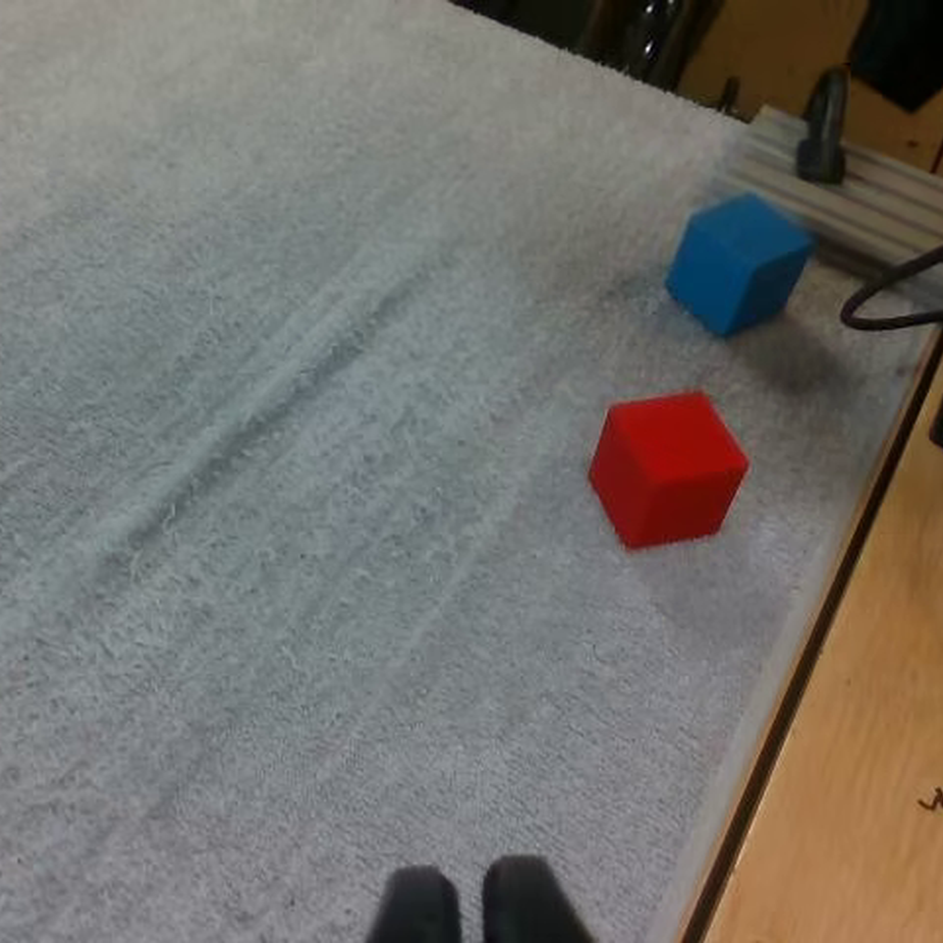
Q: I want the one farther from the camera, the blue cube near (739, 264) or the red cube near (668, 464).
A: The blue cube
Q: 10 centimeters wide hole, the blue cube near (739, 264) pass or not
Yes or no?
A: Yes
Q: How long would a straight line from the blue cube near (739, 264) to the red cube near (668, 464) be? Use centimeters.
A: ~12.9 centimeters
